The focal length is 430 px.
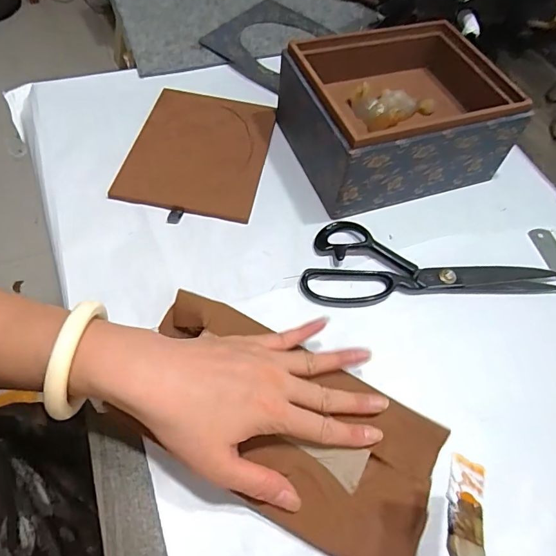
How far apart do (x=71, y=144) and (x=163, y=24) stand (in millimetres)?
248

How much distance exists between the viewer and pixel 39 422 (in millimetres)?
465

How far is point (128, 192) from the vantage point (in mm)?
475

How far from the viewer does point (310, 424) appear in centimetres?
31.3

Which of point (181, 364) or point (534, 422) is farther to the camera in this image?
point (534, 422)

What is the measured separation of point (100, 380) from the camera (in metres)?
0.27

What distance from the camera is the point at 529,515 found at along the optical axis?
13.03 inches

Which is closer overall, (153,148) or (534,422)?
(534,422)

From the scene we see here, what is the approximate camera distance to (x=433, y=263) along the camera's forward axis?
442 millimetres

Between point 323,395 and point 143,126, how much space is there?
0.39 meters

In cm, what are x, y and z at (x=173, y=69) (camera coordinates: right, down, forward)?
(-14.4, -28.7, 59.1)

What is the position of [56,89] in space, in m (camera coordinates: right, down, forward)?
(-0.284, -0.242, 0.550)

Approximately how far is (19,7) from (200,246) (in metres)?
2.40

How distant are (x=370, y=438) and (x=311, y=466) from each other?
4.8cm

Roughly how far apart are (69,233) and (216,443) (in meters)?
0.28

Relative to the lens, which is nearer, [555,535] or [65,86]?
[555,535]

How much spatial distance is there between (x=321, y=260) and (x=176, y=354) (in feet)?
0.64

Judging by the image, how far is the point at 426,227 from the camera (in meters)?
0.47

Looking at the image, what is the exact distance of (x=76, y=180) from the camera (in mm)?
472

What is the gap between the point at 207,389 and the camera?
0.29 m

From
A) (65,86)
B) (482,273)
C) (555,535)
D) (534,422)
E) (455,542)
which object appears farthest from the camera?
(65,86)

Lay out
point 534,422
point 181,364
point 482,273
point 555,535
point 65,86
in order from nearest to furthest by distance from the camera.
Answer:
point 181,364, point 555,535, point 534,422, point 482,273, point 65,86

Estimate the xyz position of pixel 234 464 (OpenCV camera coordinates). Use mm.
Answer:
(-28, 122, 283)
